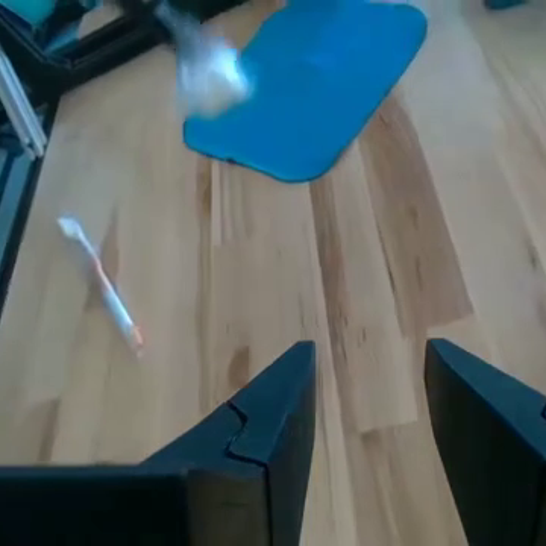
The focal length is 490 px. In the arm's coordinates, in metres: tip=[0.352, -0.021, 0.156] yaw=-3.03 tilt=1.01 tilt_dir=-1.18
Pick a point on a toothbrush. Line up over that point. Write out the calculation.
Toothbrush: pixel (70, 226)
Where the gripper would land: (493, 485)
Gap right in the picture ≈ -0.342 m
Gap up in the picture ≈ 0.248 m
Picture right, in the arm's axes = (cos(yaw), sin(yaw)) = (cos(-3.03), sin(-3.03)) = (-0.994, -0.111)
Picture up, in the arm's axes = (-sin(yaw), cos(yaw)) = (0.111, -0.994)
Move = gap right × picture right + gap up × picture up = -0.342 × (-0.994, -0.111) + 0.248 × (0.111, -0.994) = (0.367, -0.209) m
New position = tip + move = (0.352, -0.021) + (0.367, -0.209) = (0.719, -0.230) m
Length of the move = √(0.367² + (-0.209)²) = 0.422 m
Already lined up (within 0.02 m)? 0.422 ≥ 0.02, so no
